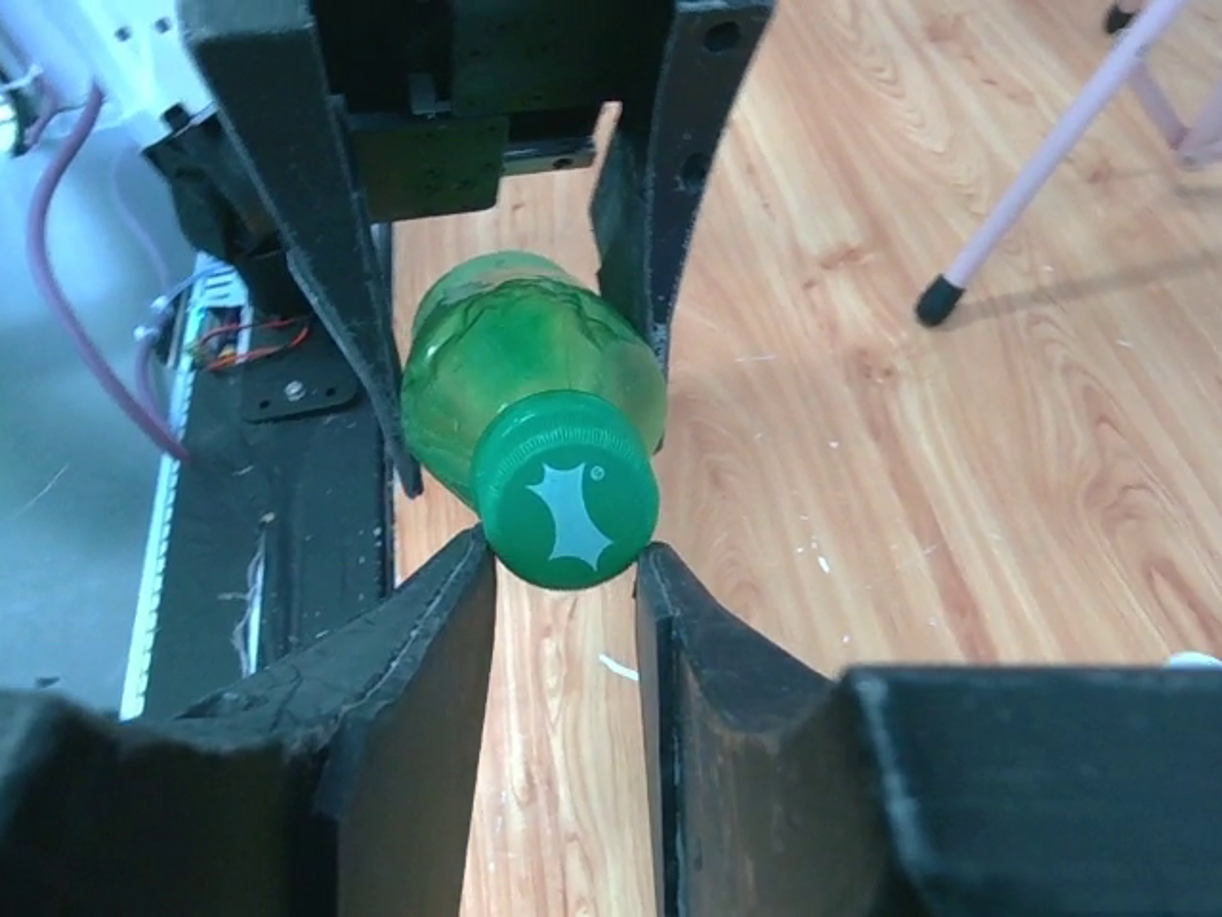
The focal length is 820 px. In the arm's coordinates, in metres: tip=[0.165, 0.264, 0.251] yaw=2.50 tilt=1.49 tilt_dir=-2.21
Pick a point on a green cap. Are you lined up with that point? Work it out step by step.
Green cap: pixel (562, 478)
Where the gripper would land if lowered straight down: (564, 552)
Offset right in the image ≈ 0.003 m
Offset up in the image ≈ 0.001 m
Image right, in the arm's axes = (cos(yaw), sin(yaw)) = (cos(2.50), sin(2.50)) = (-0.801, 0.598)
Image up, in the arm's axes = (-sin(yaw), cos(yaw)) = (-0.598, -0.801)
Move = offset right × image right + offset up × image up = 0.003 × (-0.801, 0.598) + 0.001 × (-0.598, -0.801) = (-0.003, 0.001) m
Goal = tip + move = (0.165, 0.264) + (-0.003, 0.001) = (0.162, 0.265) m
Distance to move = √((-0.003)² + 0.001²) = 0.003 m
Lined up (within 0.02 m)? 0.003 < 0.02, so yes
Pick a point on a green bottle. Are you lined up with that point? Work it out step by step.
Green bottle: pixel (489, 386)
Where the gripper would land if lowered straight down: (564, 552)
Offset right in the image ≈ -0.016 m
Offset up in the image ≈ 0.036 m
Image right, in the arm's axes = (cos(yaw), sin(yaw)) = (cos(2.50), sin(2.50)) = (-0.801, 0.598)
Image up, in the arm's axes = (-sin(yaw), cos(yaw)) = (-0.598, -0.801)
Move = offset right × image right + offset up × image up = -0.016 × (-0.801, 0.598) + 0.036 × (-0.598, -0.801) = (-0.009, -0.038) m
Goal = tip + move = (0.165, 0.264) + (-0.009, -0.038) = (0.156, 0.226) m
Distance to move = √((-0.009)² + (-0.038)²) = 0.039 m
Lined up (within 0.02 m)? 0.039 ≥ 0.02, so no
